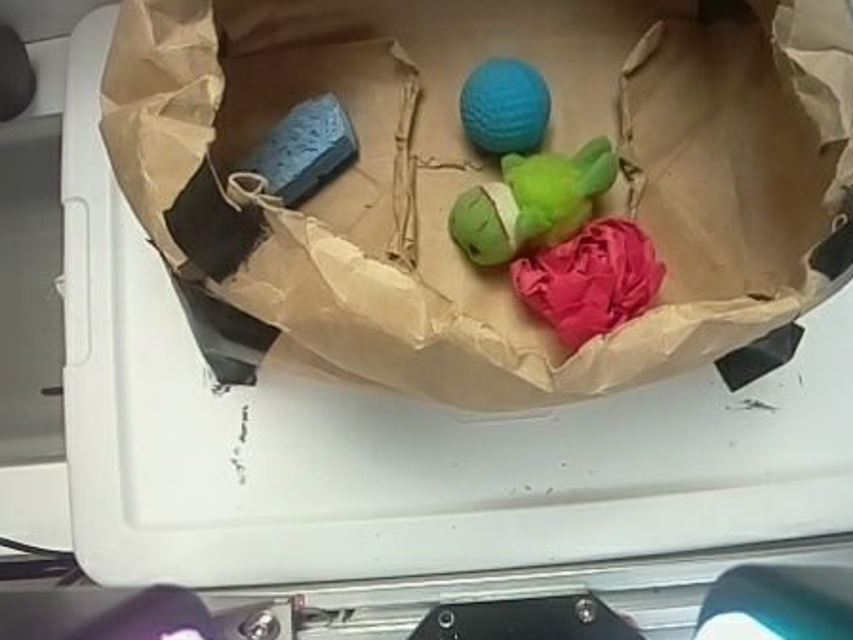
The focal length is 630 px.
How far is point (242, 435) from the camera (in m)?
0.291
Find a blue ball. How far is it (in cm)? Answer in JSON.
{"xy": [507, 103], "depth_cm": 26.5}
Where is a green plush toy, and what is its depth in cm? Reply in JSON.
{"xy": [522, 200], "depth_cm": 26.4}
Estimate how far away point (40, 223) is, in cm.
36.7
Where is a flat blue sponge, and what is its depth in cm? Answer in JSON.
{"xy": [301, 143], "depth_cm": 27.9}
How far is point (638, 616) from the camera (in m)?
0.277
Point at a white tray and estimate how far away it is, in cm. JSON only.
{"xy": [490, 471], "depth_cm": 28.5}
